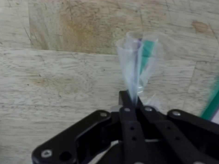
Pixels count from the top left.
Q: Give me the range from the camera to the surface at x=201, y=80.
A: Approx. 19.4 cm
Q: Can you tell how far the surface at x=108, y=146 is from the camera?
A: Approx. 12.2 cm
Q: Is the surface at x=136, y=29 nearer than 10 cm to the camera or not?
A: No
Q: Compared with the surface at x=123, y=104, is the surface at x=146, y=154 closer to the camera?
A: Yes
Q: From this vantage point, how far off is the surface at x=47, y=55?
A: Approx. 16.5 cm
Q: How far is the surface at x=146, y=154 from the surface at x=136, y=29?
A: Approx. 12.3 cm
Q: camera to the surface at x=212, y=26 distance pls
A: Approx. 17.3 cm
